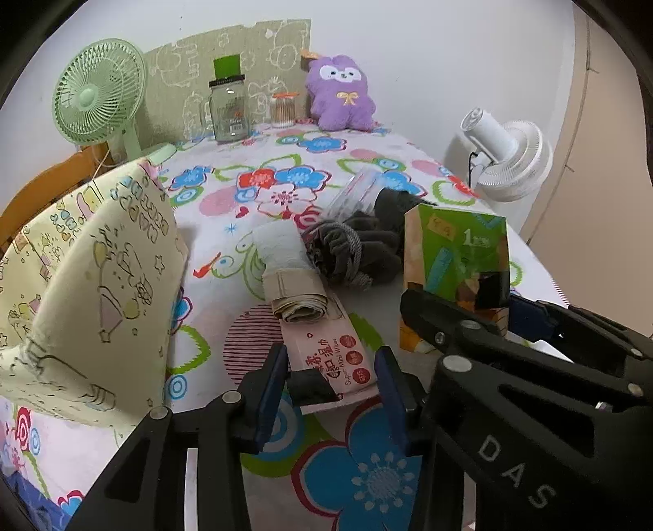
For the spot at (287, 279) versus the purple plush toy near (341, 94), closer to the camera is the spot at (287, 279).
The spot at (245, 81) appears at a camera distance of 42 centimeters.
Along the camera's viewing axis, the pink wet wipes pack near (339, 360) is 12 centimeters out.
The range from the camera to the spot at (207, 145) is 42 centimeters.
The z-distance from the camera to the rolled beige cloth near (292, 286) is 14 centimeters.
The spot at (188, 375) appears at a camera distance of 13 centimeters.
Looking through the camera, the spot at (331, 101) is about 41 centimeters away.
